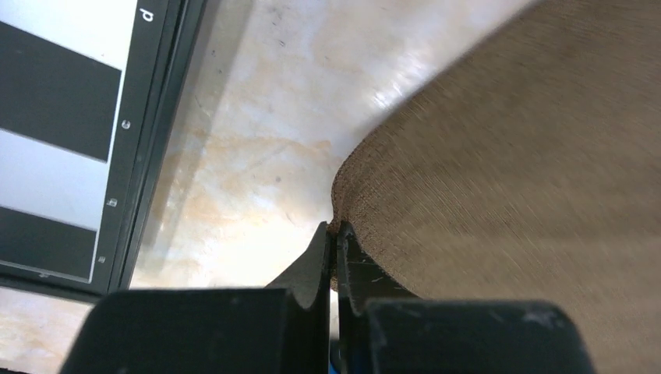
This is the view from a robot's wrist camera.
Query: How far is the surface at <213, 244> from me, looking through this camera? (in millimetres) Return JSON.
Result: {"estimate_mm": 170}
Query: What's farther from the viewpoint: the surface at <443, 141> or the surface at <182, 278>? Return JSON.
Result: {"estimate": "surface at <182, 278>"}
Query: Say the depth of the surface at <96, 217>. (in millimetres) Return JSON.
Result: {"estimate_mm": 129}
Query: Measure how far the surface at <182, 278> and the surface at <443, 141> are from each other. (in millimetres) Return JSON.
Result: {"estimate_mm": 153}
